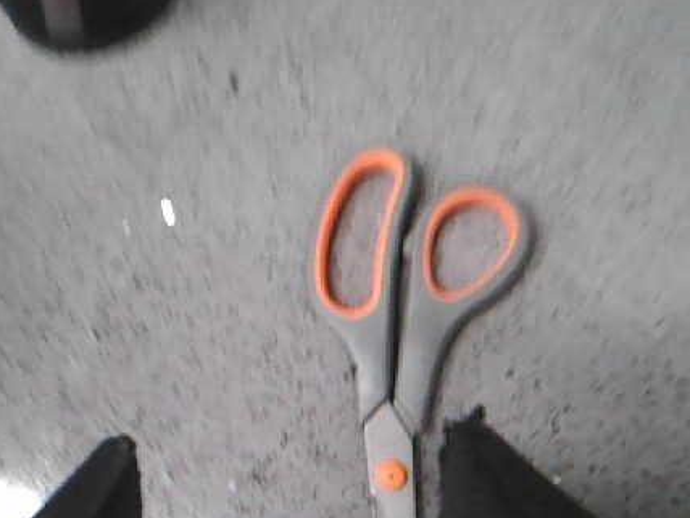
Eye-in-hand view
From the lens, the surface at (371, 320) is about 28.0 cm away.
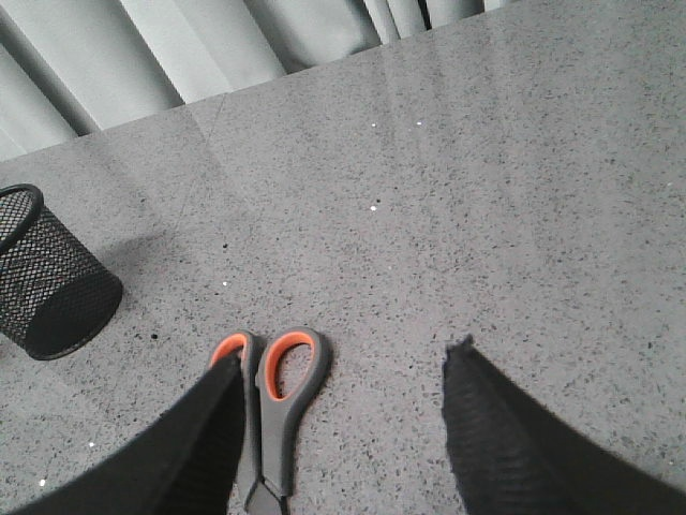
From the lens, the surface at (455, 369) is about 10.3 cm away.
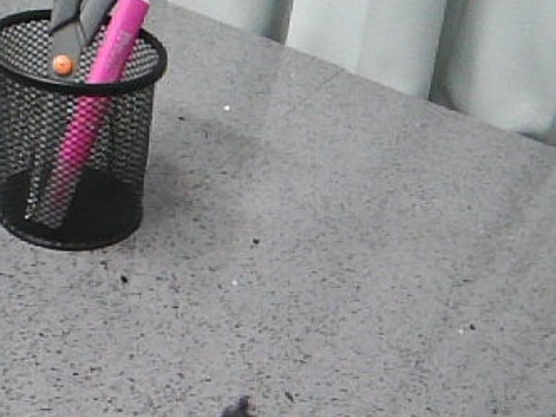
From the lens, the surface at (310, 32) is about 70.0 cm away.
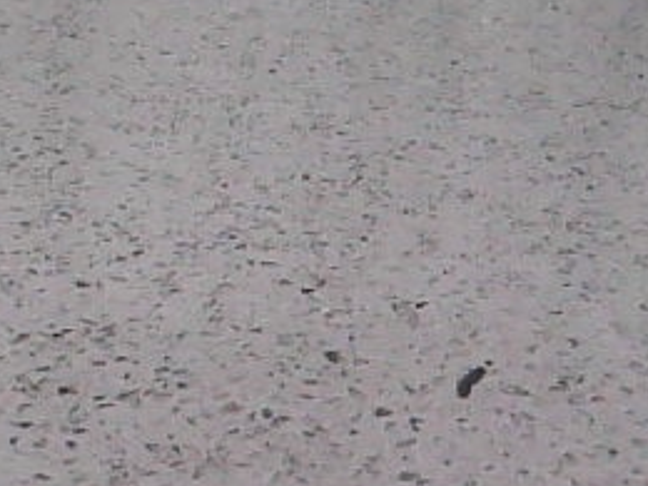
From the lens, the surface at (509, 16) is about 38.6 cm away.
